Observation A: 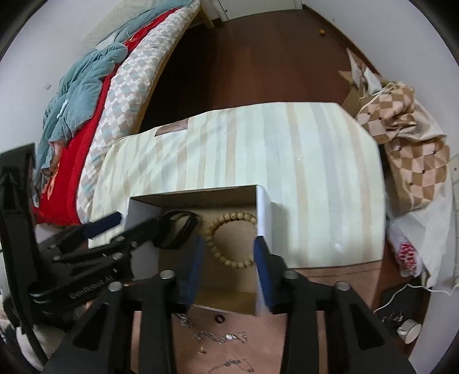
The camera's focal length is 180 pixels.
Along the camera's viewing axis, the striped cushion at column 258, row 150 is 23.8 cm out.
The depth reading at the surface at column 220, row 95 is 90.0 cm.
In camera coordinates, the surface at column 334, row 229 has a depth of 18.1 cm.
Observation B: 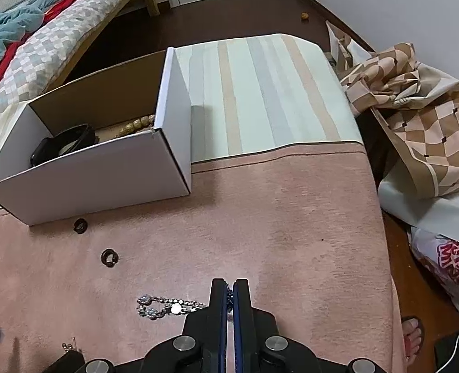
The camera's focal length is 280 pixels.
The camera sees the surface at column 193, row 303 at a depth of 16.5 cm.
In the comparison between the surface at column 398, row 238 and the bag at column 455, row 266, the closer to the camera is the bag at column 455, row 266.
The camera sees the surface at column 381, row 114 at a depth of 59.2 cm.
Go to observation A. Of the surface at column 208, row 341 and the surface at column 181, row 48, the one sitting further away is the surface at column 181, row 48.
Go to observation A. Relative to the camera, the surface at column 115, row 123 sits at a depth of 42.5 cm.
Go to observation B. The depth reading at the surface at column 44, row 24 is 76.0 cm.
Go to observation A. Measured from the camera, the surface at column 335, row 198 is 18.7 cm away.
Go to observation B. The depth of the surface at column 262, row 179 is 21.3 cm.
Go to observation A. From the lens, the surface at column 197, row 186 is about 26.1 cm away.
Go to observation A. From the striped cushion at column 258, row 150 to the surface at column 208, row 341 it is 28.9 cm.
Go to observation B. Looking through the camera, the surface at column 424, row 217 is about 50.6 cm away.
